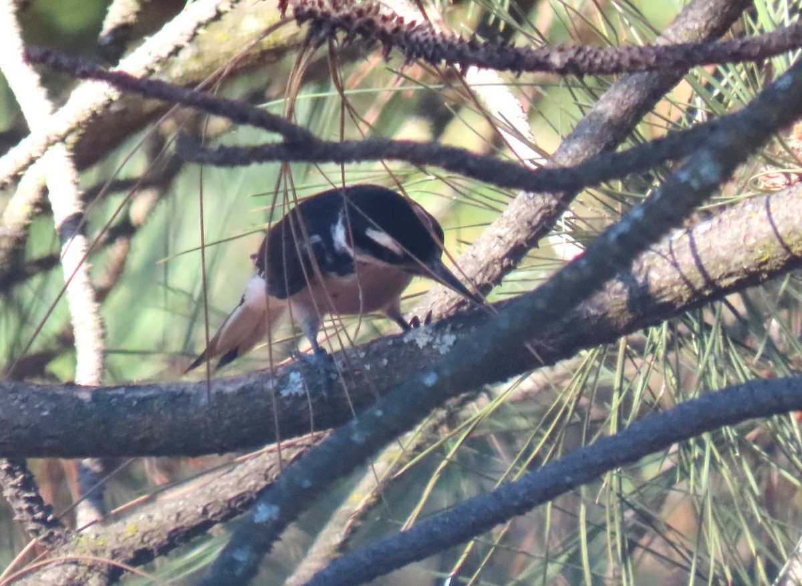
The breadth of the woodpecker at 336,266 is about 0.06 meters.
